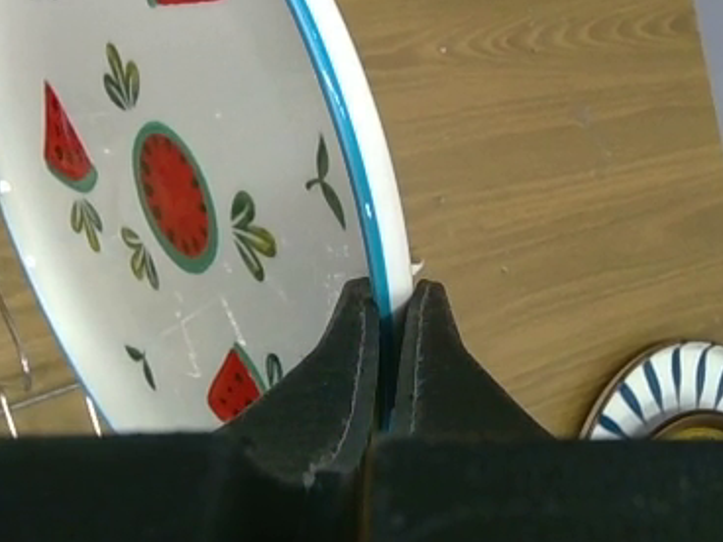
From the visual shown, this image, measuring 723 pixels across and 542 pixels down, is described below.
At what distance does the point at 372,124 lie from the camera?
0.126 m

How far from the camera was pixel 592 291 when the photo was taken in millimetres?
484

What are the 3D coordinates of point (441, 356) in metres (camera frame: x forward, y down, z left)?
(0.106, 0.012, -0.011)

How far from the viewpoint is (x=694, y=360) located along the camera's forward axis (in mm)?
502

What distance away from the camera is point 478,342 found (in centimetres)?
45.0

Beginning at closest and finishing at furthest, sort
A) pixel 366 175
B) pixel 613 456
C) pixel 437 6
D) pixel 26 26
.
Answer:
pixel 613 456 < pixel 366 175 < pixel 26 26 < pixel 437 6

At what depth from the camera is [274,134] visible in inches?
6.43

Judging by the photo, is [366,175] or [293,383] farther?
[366,175]

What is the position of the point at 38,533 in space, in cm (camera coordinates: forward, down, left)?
(3.5, 1.1, 1.3)

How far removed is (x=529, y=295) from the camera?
46.5 centimetres

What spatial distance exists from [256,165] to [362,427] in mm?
99

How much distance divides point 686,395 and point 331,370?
460 millimetres

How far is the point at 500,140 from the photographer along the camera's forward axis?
459mm

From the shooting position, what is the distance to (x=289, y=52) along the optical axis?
0.149m

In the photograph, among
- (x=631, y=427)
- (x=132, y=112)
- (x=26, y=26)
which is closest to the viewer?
(x=132, y=112)

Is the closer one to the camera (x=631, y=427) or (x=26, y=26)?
(x=26, y=26)

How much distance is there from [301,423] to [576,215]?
42.3 centimetres

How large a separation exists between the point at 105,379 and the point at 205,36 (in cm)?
13.9

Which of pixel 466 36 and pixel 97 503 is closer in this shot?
pixel 97 503

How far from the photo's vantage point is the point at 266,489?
1.74 inches

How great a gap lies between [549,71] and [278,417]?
0.433m

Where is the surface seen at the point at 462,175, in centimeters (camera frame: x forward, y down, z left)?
(44.8, -5.6, -6.0)
